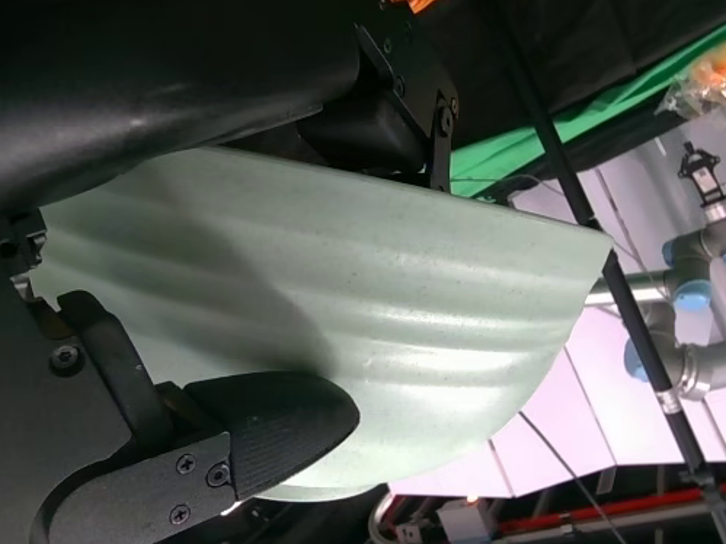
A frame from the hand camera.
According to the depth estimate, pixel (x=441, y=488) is eight feet from the camera.
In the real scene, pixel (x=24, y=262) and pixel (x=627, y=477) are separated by seventeen feet, point to point.
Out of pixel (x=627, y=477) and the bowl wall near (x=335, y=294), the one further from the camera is pixel (x=627, y=477).
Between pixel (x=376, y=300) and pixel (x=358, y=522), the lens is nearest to pixel (x=376, y=300).
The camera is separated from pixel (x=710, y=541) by twelve feet.
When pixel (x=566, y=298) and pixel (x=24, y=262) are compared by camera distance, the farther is pixel (x=566, y=298).
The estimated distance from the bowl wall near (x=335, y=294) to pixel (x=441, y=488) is eight feet.
